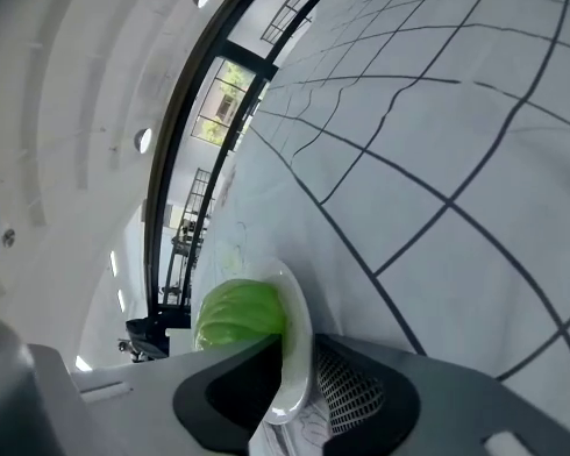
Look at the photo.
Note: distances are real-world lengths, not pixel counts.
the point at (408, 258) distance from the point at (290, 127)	23 cm.
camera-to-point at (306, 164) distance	17 cm.
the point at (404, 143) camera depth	8 cm.
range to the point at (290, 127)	23 cm.
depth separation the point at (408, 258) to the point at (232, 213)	30 cm.
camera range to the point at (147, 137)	272 cm.
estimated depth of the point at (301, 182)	16 cm.
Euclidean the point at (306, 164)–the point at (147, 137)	400 cm.
